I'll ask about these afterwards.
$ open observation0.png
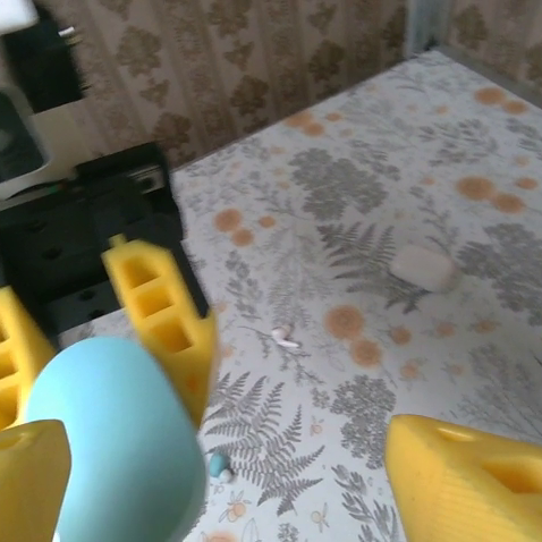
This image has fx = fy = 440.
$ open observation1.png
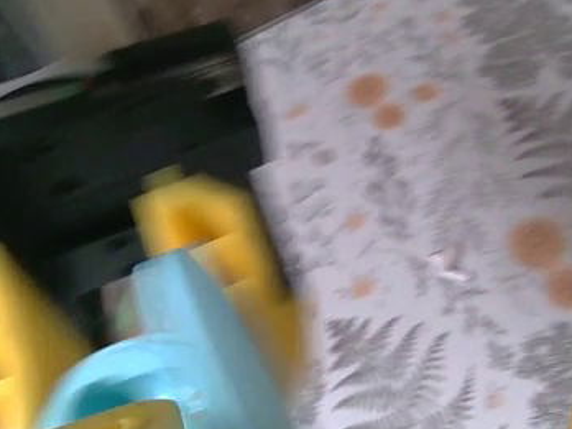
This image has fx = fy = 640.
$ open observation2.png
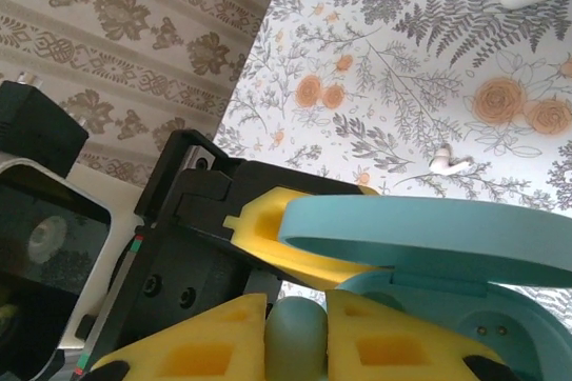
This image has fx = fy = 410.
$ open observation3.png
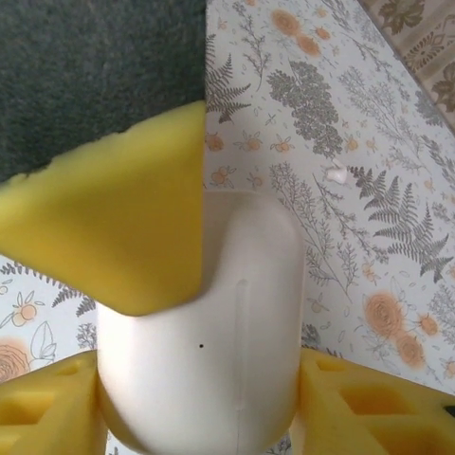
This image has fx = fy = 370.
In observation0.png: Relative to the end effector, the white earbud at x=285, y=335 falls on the right.
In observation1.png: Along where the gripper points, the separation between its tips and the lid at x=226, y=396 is 16 mm.
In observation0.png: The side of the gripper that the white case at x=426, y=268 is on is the right.
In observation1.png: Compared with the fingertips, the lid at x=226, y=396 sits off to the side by 26 mm to the left.
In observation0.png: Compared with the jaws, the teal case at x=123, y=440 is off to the left.
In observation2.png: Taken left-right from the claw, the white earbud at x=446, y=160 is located 134 mm to the right.
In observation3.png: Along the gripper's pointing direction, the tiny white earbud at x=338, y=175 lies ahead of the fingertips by 317 mm.
